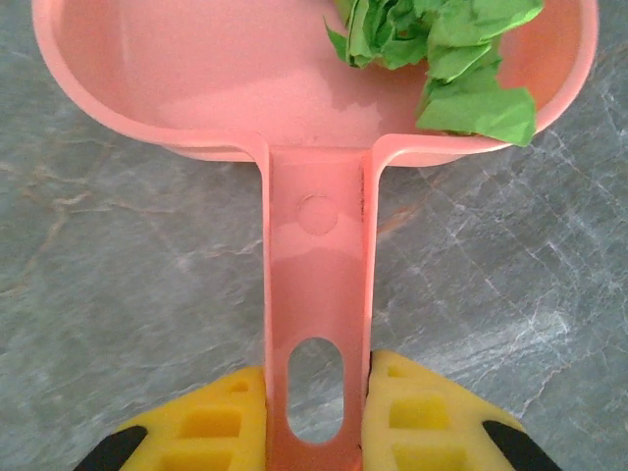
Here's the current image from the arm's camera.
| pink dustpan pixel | <186, 88> |
